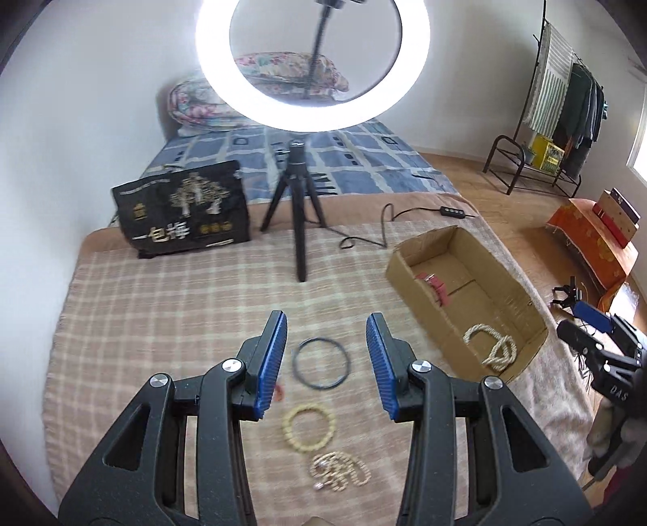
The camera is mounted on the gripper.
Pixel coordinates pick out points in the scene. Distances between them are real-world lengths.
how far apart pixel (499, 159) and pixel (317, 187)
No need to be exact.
2093 mm

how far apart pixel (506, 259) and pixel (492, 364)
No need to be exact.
278 mm

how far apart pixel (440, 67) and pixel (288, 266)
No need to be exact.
1730 mm

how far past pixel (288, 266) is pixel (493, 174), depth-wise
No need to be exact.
1255 mm

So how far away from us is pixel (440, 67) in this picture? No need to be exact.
1193 mm

